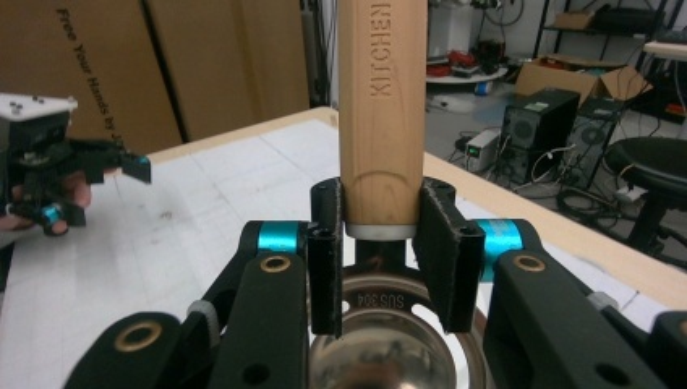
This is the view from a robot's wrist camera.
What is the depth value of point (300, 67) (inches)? 80.6 inches.
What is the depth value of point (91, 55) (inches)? 60.6 inches.
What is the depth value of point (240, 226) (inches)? 17.5 inches.
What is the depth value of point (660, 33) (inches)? 82.9 inches.
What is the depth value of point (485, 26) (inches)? 123.7 inches.
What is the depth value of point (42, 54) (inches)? 56.7 inches.
